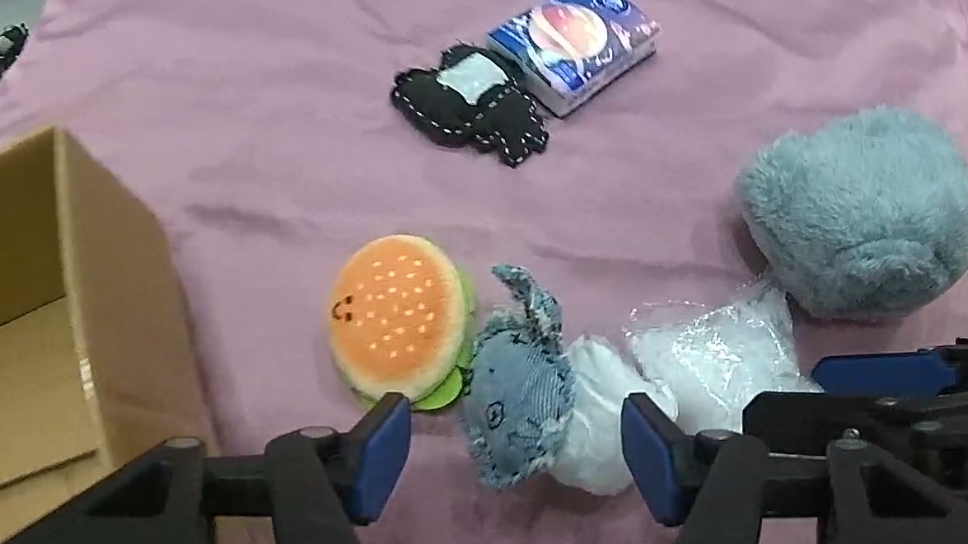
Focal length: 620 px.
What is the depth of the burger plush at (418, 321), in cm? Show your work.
Physical size ≈ 5.0 cm
Opposite edges: (328, 310), (468, 328)
Apparent size = √((468 - 328)² + (328 - 310)²) = 141 px
Distance from the camera = focal length × physical size / apparent size = 620 × 5.0 / 141 = 22.0 cm
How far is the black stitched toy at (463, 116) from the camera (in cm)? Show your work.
Physical size ≈ 4.6 cm
Opposite edges: (426, 136), (518, 88)
Apparent size = √((518 - 426)² + (136 - 88)²) = 104 px
Distance from the camera = focal length × physical size / apparent size = 620 × 4.6 / 104 = 27.4 cm
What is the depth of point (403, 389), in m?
0.199
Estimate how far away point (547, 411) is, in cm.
18.2
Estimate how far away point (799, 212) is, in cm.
19.6
